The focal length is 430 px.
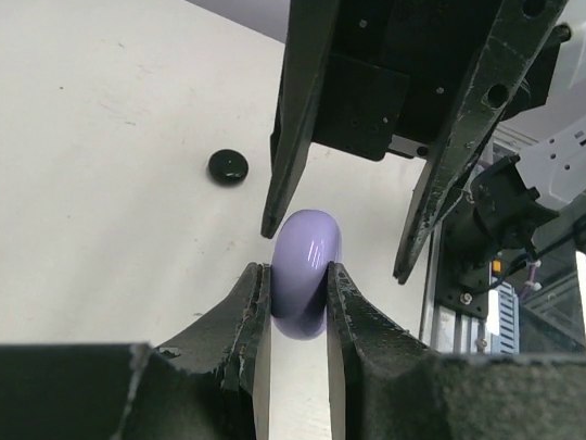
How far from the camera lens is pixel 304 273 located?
0.140 metres

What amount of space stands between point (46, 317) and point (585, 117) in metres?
0.548

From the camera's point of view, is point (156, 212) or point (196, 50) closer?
point (156, 212)

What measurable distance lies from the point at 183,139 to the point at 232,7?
32.4 centimetres

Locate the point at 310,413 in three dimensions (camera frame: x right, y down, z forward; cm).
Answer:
(1.7, 18.4, 40.3)

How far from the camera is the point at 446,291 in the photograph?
0.520 metres

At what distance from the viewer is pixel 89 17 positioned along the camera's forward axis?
61.7 cm

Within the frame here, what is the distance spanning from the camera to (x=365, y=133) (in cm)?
21.6

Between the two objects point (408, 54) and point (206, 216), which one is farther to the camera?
point (206, 216)

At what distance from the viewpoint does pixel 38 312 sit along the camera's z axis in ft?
1.271

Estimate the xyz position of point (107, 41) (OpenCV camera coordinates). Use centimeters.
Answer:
(-26.1, -25.1, 60.1)

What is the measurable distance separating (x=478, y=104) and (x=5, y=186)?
0.465 meters

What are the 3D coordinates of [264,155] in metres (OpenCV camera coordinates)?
(-0.038, -0.084, 0.564)

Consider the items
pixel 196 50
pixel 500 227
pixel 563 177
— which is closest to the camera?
pixel 563 177

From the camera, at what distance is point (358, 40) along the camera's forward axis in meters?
0.190

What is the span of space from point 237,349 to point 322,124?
0.162 meters

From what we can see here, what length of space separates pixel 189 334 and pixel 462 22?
163mm

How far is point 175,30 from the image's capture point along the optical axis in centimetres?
65.3

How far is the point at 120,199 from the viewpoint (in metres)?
0.472

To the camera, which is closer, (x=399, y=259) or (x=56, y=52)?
(x=399, y=259)

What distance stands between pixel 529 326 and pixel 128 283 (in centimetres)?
48.6

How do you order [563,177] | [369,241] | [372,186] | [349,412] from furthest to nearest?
[372,186] > [369,241] > [563,177] > [349,412]

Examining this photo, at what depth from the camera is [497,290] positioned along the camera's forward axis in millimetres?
554
